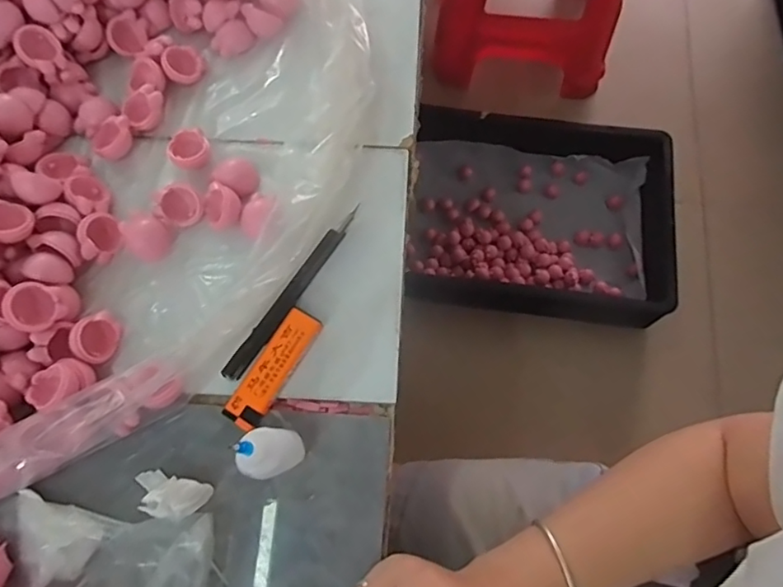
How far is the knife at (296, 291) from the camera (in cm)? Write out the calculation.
Opposite edges: (359, 205), (228, 378)
Actual size across the view ~ 14.3 cm
Apparent size = sqrt((359 - 228)**2 + (378 - 205)**2) = 217 px
Focal length ~ 560 px
Depth = focal length * actual size / apparent size = 560 * 14.3 / 217 = 36.9 cm
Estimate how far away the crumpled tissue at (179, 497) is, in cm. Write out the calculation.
Opposite edges: (135, 477), (209, 498)
Actual size across the view ~ 4.5 cm
Apparent size = sqrt((209 - 135)**2 + (498 - 477)**2) = 77 px
Depth = focal length * actual size / apparent size = 560 * 4.5 / 77 = 32.7 cm
